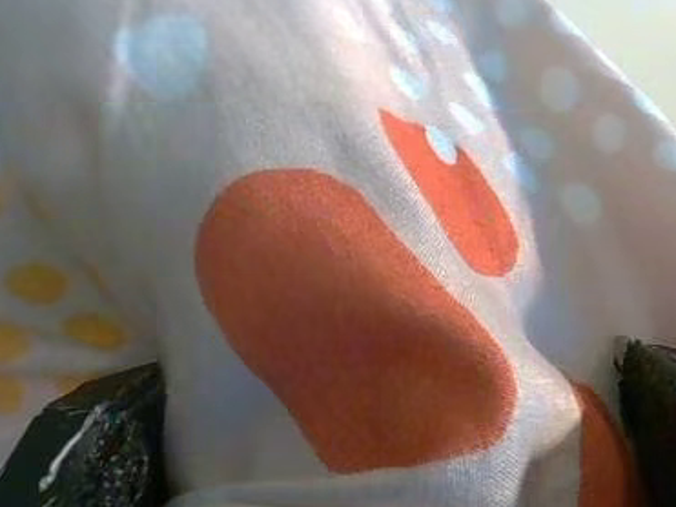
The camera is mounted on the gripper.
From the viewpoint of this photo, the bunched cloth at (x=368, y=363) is 8.5cm away.
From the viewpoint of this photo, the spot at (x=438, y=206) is 8.7cm away.
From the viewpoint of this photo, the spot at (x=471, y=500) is 7.4cm away.
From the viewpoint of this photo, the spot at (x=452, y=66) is 13.3cm away.
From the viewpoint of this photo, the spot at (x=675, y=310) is 11.0cm away.
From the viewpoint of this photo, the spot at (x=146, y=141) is 9.5cm away.
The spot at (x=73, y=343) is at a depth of 10.9cm.
